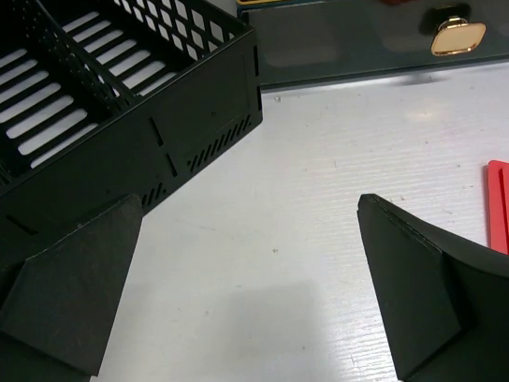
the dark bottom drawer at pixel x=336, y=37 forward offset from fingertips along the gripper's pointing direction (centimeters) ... 16.5
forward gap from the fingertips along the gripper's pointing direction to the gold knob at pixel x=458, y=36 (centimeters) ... 16.6
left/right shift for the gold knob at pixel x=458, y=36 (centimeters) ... right: 15.5
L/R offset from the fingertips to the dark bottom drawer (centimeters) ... right: 6.2
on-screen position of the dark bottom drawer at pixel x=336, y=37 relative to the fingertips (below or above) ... above
